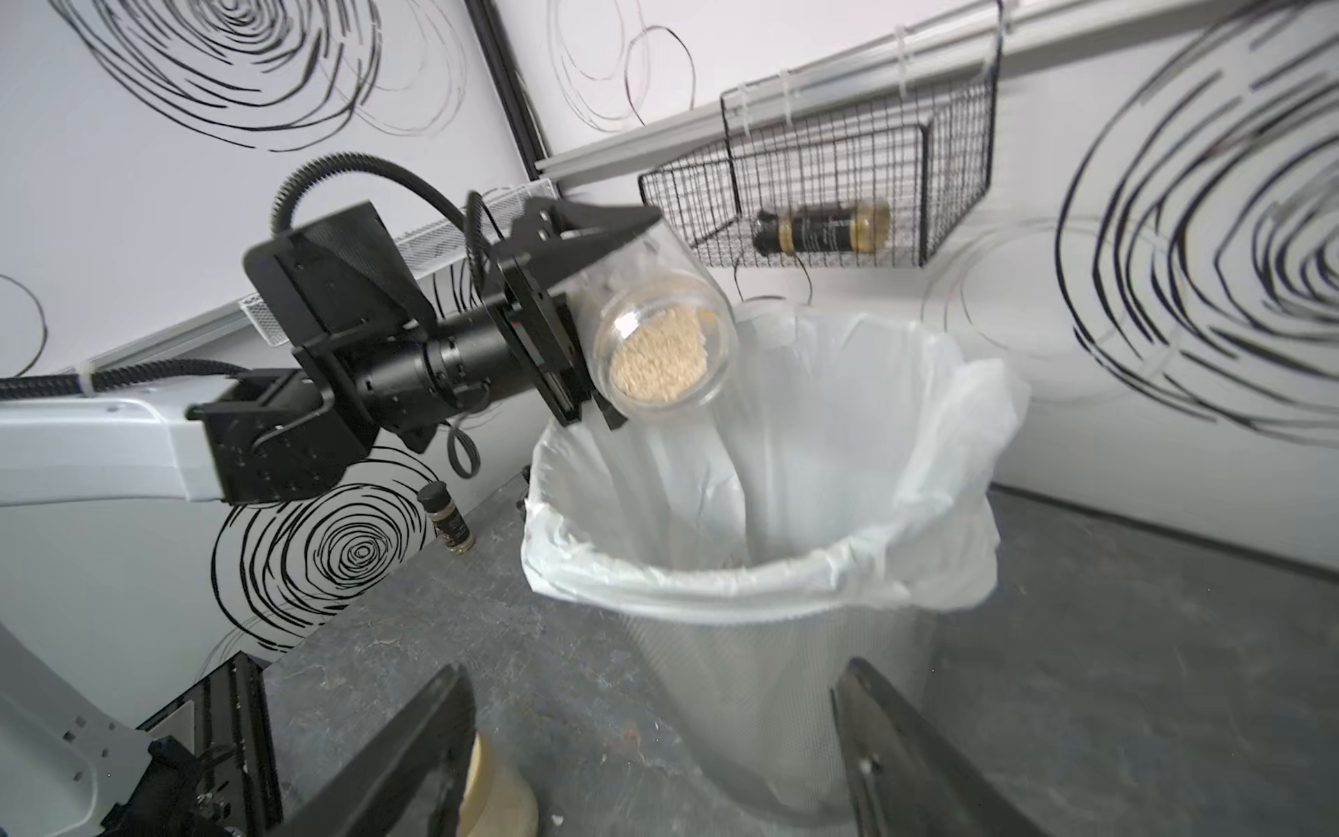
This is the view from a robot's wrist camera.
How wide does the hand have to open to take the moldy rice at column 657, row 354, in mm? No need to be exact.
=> 54 millimetres
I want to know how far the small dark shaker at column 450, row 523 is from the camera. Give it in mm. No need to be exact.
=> 685 millimetres
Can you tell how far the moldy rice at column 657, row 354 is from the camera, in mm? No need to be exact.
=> 250 millimetres
